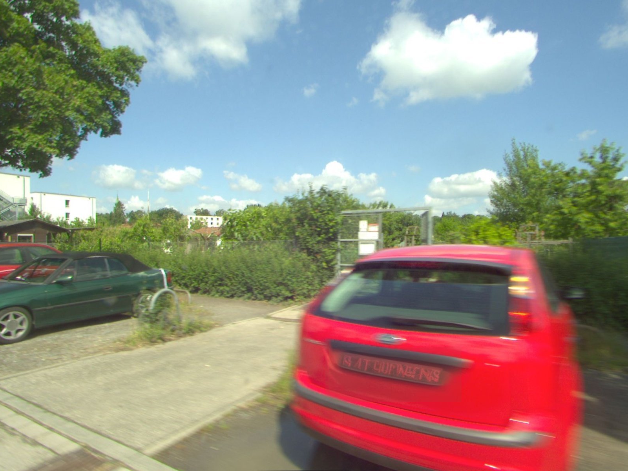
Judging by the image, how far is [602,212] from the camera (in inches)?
450

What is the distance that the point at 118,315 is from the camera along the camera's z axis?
8180 millimetres

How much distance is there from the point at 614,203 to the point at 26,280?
14.5 metres

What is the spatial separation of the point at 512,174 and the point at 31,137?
26695 mm

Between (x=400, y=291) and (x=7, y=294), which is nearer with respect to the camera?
(x=400, y=291)

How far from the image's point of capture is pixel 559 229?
11.4 metres

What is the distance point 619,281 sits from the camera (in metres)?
6.59

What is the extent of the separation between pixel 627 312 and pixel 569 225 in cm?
550

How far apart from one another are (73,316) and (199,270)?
16.5 ft

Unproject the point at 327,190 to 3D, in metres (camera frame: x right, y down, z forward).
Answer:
(0.39, -1.29, 11.70)

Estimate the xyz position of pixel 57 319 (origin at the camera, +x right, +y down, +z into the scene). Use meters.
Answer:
(-4.40, 1.39, 6.46)

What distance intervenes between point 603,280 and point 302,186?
11740 millimetres

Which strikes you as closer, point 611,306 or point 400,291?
point 400,291

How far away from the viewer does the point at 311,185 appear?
16.3m

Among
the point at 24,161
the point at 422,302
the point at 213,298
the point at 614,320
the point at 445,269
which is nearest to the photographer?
the point at 445,269

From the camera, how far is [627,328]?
668 centimetres

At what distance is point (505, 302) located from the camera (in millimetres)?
3186

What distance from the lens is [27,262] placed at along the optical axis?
731 centimetres

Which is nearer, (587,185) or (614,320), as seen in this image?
(614,320)

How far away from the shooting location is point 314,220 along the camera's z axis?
11.3m

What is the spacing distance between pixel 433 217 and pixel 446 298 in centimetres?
687

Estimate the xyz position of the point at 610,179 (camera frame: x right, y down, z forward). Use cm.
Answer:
(866, -158, 1154)

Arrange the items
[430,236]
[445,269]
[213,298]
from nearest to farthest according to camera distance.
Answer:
[445,269]
[430,236]
[213,298]
